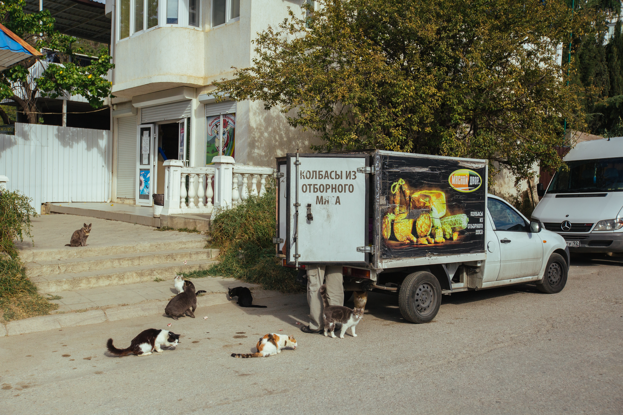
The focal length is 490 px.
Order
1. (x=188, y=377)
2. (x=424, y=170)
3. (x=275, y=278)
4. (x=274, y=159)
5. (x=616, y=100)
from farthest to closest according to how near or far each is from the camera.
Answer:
1. (x=616, y=100)
2. (x=274, y=159)
3. (x=275, y=278)
4. (x=424, y=170)
5. (x=188, y=377)

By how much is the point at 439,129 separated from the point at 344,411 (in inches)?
324

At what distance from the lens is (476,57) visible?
9.93 metres

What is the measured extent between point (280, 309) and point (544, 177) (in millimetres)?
16453

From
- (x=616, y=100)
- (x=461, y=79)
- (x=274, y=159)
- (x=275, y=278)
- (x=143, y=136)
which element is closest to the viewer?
(x=275, y=278)

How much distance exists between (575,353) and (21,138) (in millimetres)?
15769

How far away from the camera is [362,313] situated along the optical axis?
571 centimetres

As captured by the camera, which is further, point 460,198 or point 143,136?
point 143,136

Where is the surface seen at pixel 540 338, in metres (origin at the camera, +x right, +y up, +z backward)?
(2.66, -1.52, -5.72)

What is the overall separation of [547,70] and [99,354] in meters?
10.3

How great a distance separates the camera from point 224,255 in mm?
9406

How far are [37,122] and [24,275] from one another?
41.0 ft

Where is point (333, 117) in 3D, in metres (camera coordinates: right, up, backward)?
(0.51, 2.08, -11.40)

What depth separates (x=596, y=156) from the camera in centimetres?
1230

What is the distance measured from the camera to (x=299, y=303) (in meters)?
7.57

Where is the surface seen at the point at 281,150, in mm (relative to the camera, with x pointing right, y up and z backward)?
(-857, 1609, -13883)

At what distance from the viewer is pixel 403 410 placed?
3789mm

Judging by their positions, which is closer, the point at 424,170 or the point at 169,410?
the point at 169,410

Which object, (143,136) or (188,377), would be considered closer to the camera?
(188,377)

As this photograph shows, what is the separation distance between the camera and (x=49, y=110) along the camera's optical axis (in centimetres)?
2020

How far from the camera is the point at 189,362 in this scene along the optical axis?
4910 millimetres

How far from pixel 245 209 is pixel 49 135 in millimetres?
9348

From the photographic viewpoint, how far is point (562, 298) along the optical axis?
792 cm
